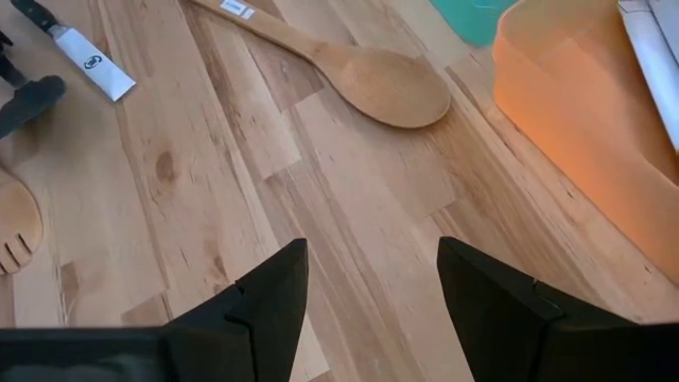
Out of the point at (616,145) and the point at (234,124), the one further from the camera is the point at (234,124).
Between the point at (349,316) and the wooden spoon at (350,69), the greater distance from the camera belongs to the wooden spoon at (350,69).
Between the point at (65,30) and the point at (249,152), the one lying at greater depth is the point at (65,30).
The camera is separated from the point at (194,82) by 31.8 centimeters.
